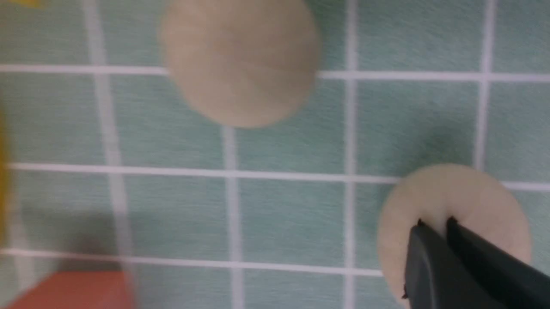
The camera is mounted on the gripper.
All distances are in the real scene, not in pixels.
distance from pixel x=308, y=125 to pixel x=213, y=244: 7 centimetres
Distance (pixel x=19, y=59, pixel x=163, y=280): 11 centimetres
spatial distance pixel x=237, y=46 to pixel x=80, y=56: 7 centimetres
